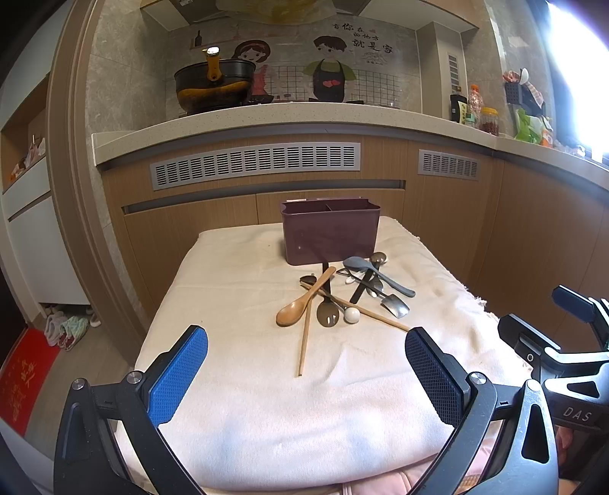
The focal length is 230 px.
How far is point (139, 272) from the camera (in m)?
0.669
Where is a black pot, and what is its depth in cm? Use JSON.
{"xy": [200, 95], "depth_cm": 57.9}
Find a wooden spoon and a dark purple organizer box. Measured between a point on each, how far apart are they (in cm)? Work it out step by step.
Wooden spoon: pixel (288, 315), depth ≈ 31.6 cm
Dark purple organizer box: pixel (328, 231), depth ≈ 42.5 cm
Offset in the image plane ≈ 14.3 cm
Depth offset = 42.5 - 31.6 = 10.9 cm
Straight-line distance = √(offset in the image plane² + depth offset²) = √(14.3² + 10.9²) = 18.0 cm
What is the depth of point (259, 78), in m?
0.876
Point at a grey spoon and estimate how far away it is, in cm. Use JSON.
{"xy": [354, 263], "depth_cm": 43.0}
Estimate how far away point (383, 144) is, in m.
0.581
